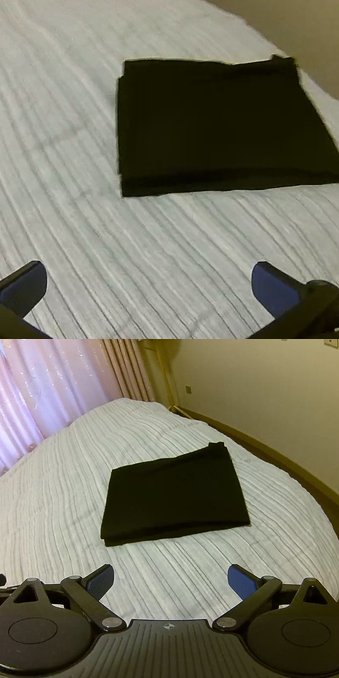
**How far does the black garment at (224, 128) lie from the point of view of this shot?**
The distance from the camera to the black garment at (224, 128) is 49.5 cm.

**Give the depth of the spot at pixel (271, 103) relative to the camera.**
Along the camera's viewing axis, the spot at pixel (271, 103) is 53.9 cm out.

**What's the range from the camera to the spot at pixel (26, 128)?**
Along the camera's viewing axis, the spot at pixel (26, 128) is 48.9 cm out.

